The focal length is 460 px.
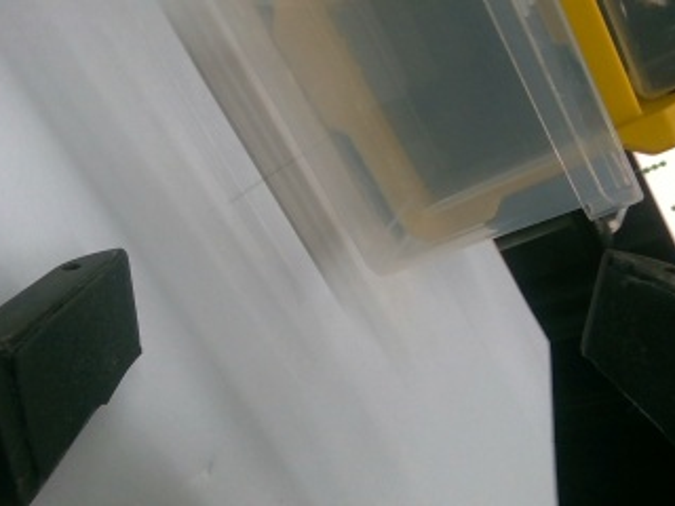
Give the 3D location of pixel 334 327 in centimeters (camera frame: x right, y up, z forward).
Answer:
(-0.1, -2.9, 17.7)

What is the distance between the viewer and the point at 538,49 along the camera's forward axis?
102mm

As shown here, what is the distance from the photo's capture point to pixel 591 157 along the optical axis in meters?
0.109

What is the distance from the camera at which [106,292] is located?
2.93 inches

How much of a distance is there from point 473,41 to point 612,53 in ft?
0.176

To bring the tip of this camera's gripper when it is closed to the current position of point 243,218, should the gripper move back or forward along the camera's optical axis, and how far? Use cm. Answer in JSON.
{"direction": "forward", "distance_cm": 4.2}

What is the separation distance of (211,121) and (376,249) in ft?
0.337

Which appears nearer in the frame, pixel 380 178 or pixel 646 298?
pixel 646 298

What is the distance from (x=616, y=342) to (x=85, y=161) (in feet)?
0.402

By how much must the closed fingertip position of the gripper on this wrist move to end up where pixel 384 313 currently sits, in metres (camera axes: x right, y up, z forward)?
(0.017, -0.021, 0.101)

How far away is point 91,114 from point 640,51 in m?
0.197

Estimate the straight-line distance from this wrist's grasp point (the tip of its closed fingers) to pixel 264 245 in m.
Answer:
0.057

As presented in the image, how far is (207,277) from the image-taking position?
133 millimetres

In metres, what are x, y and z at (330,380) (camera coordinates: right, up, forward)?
(-0.003, -0.046, 0.165)

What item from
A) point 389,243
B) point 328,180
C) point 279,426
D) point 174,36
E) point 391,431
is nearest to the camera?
point 279,426

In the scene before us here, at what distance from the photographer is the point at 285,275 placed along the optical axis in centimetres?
16.3

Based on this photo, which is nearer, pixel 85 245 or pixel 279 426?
pixel 85 245

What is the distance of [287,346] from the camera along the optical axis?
152 millimetres

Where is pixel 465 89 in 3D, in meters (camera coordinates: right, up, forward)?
(0.057, 0.074, 0.208)

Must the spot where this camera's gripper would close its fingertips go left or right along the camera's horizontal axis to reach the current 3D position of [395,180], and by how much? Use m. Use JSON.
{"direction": "right", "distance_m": 0.024}

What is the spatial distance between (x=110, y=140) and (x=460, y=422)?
0.691ft

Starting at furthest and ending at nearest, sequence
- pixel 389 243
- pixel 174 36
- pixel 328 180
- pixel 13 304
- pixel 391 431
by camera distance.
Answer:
pixel 389 243 > pixel 328 180 > pixel 391 431 > pixel 174 36 > pixel 13 304

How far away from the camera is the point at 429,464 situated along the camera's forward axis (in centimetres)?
20.3

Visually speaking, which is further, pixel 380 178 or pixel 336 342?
pixel 380 178

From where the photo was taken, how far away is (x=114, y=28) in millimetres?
136

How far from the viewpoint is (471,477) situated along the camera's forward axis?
0.232m

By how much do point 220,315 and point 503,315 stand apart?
11.73 inches
